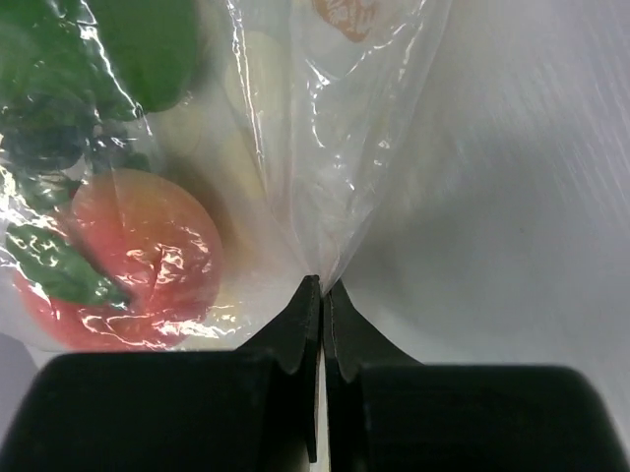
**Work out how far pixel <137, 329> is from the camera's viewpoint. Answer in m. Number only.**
0.151

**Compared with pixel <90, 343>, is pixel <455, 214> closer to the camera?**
yes

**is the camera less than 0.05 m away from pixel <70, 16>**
no

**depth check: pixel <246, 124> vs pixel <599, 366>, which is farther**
pixel <246, 124>

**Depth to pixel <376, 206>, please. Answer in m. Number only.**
0.132

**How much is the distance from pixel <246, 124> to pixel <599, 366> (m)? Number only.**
0.136

